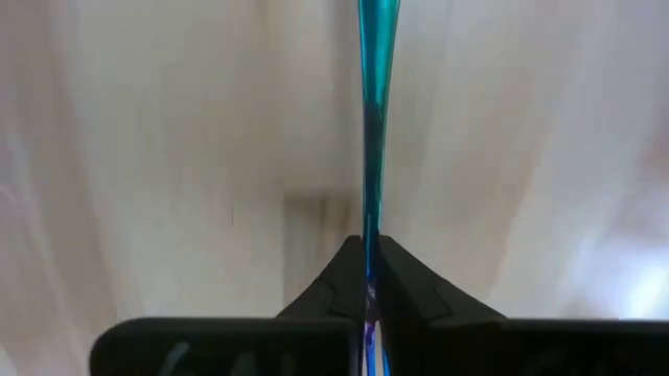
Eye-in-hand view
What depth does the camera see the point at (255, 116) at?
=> 100 mm
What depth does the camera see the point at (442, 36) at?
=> 100 mm
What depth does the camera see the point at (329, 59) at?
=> 97 mm
